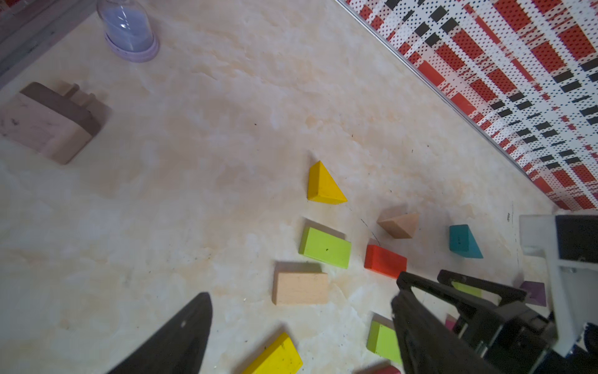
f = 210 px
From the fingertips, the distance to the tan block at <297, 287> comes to 5.3in.
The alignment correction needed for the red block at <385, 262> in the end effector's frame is 4.2in right and 4.7in down.
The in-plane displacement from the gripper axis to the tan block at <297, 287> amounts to 0.2in left and 4.0in down.
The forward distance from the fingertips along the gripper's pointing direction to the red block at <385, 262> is 5.4in.
